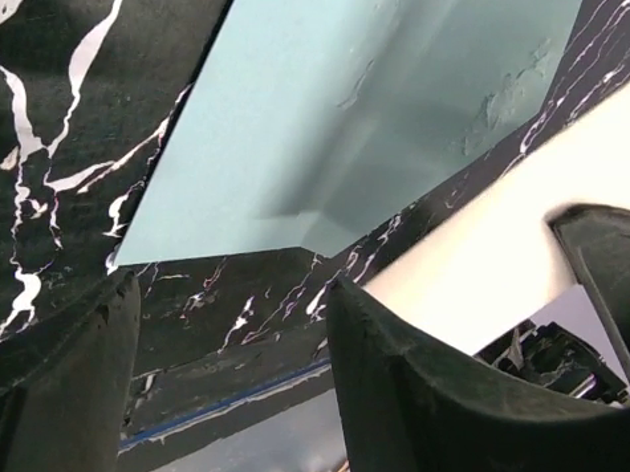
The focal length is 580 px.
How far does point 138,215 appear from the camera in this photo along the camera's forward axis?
0.199 meters

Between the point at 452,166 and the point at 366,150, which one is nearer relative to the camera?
the point at 366,150

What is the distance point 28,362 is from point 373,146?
212mm

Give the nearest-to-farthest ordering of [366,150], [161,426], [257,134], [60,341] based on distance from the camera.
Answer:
[60,341] < [257,134] < [366,150] < [161,426]

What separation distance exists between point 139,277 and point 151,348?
0.059 metres

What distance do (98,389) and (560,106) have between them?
0.378 m

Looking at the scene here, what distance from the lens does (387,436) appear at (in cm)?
9.3

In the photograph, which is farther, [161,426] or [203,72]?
[161,426]

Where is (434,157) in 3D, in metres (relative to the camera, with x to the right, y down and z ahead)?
(0.064, -0.043, 0.324)

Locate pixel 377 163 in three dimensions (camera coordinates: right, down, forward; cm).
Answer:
(3.0, -3.6, 28.6)

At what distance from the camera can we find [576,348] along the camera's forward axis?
54.5 centimetres

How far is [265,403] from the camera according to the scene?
0.433 metres

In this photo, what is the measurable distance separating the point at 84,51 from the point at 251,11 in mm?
53

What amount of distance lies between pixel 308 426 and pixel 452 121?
0.370m

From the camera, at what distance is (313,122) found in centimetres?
22.8

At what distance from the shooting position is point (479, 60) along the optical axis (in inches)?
11.00

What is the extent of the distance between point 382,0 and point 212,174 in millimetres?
87

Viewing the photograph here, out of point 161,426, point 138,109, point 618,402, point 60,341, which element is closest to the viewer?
point 60,341

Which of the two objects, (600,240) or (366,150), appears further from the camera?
(366,150)

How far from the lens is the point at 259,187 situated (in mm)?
235

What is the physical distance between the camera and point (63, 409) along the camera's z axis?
0.278 feet

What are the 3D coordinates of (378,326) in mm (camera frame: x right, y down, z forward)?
(11, 16, 107)

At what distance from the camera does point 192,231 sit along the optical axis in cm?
22.7
